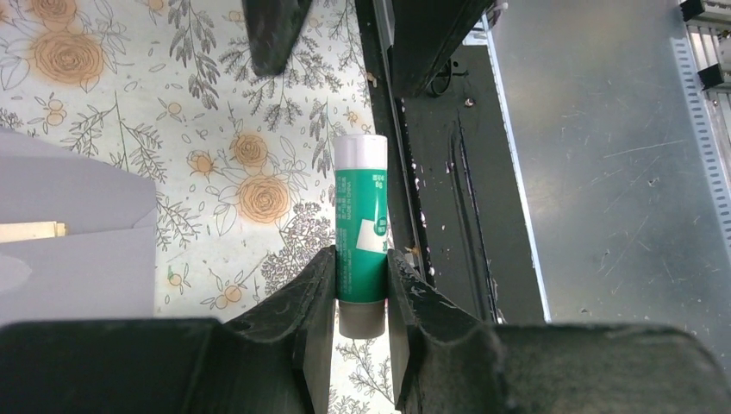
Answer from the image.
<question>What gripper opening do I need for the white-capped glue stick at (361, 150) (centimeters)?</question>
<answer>About 1.8 centimeters across.</answer>
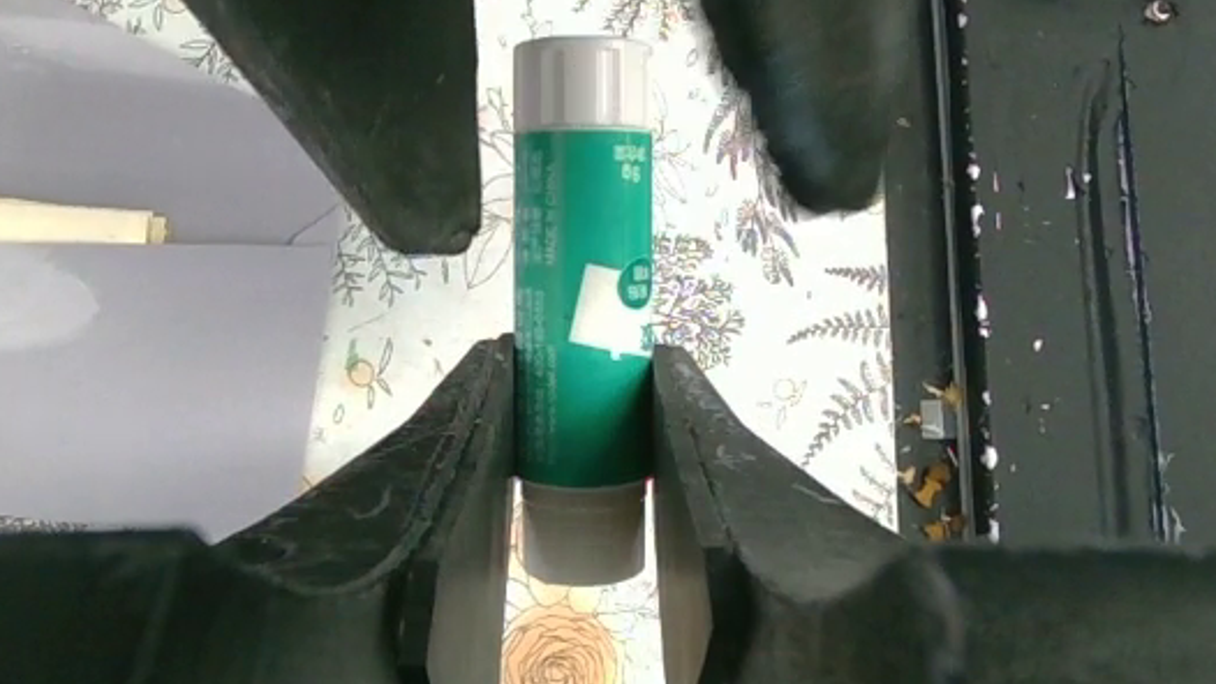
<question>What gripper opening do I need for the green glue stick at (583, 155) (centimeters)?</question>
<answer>About 1.8 centimeters across.</answer>
